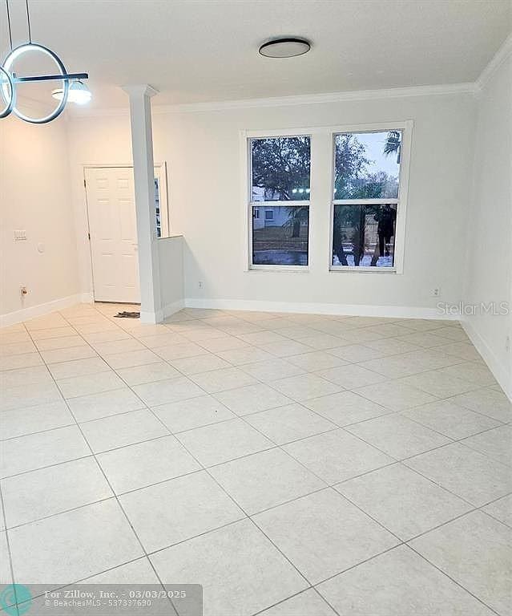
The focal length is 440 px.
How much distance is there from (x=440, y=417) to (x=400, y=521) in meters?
1.15

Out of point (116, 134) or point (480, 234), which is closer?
point (480, 234)

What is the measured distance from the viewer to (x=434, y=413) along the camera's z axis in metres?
2.93

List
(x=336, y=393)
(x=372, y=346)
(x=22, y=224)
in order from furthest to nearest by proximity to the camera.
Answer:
1. (x=22, y=224)
2. (x=372, y=346)
3. (x=336, y=393)

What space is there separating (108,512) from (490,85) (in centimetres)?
488

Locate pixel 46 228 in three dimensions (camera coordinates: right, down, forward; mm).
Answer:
(-2769, -1041, 5852)

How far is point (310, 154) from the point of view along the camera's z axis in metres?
5.51

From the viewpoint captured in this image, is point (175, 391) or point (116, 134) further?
point (116, 134)

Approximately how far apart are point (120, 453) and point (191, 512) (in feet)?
2.22

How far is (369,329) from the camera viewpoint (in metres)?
5.08

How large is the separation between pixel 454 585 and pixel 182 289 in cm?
505

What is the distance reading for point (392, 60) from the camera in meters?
4.04

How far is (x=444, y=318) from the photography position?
5445 millimetres

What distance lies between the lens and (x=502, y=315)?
3.56 m

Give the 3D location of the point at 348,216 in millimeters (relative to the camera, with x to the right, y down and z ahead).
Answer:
(1170, -1145, 5586)

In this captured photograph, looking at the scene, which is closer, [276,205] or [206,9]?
[206,9]

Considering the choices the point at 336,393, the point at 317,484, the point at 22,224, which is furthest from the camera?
the point at 22,224

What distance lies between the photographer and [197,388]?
3.37m

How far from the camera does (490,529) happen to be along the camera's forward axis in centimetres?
185

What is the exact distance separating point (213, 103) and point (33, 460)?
4686mm

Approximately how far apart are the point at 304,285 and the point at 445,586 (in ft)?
14.6

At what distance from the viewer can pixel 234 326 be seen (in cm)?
525

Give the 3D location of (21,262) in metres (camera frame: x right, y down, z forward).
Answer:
(-2.87, -0.55, 5.43)
